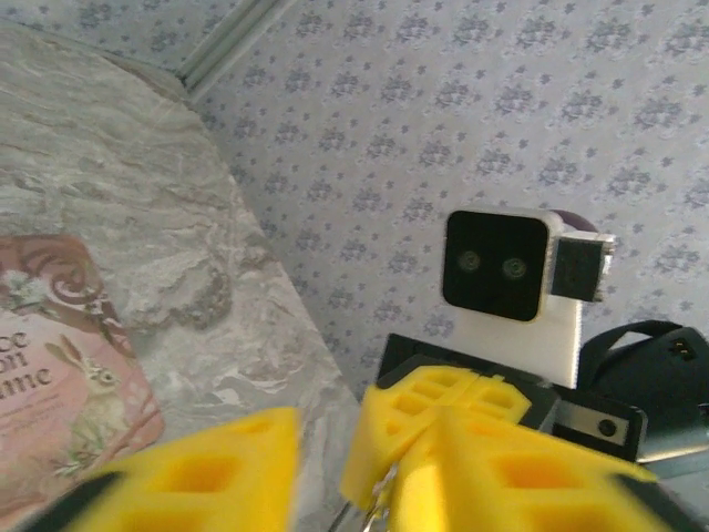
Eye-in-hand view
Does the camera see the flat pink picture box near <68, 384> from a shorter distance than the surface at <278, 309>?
yep
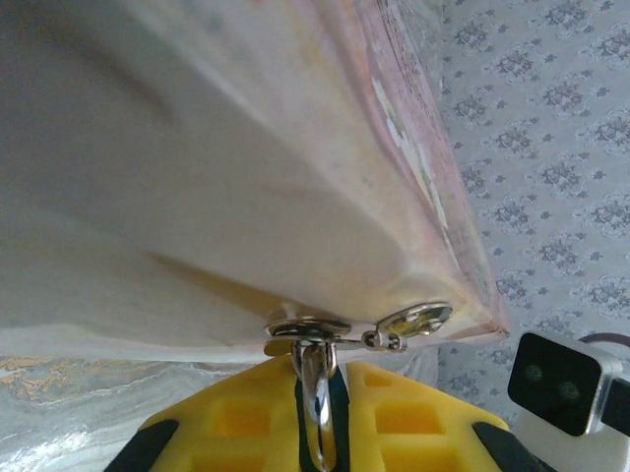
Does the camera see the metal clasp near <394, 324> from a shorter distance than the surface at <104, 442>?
yep
